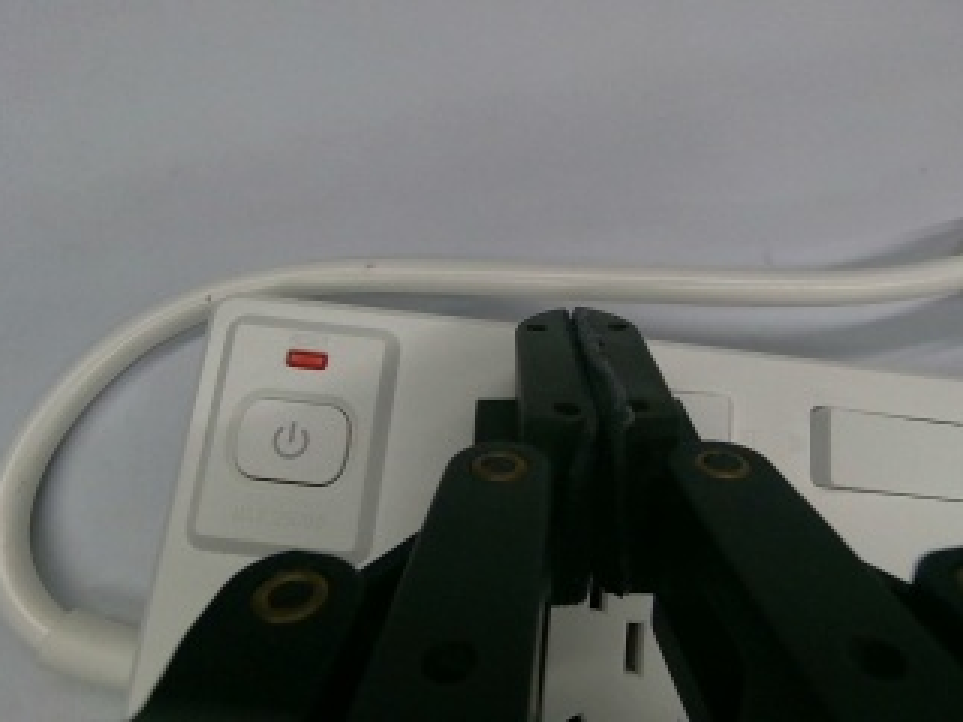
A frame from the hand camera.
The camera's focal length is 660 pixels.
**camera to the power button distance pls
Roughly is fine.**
4 inches.

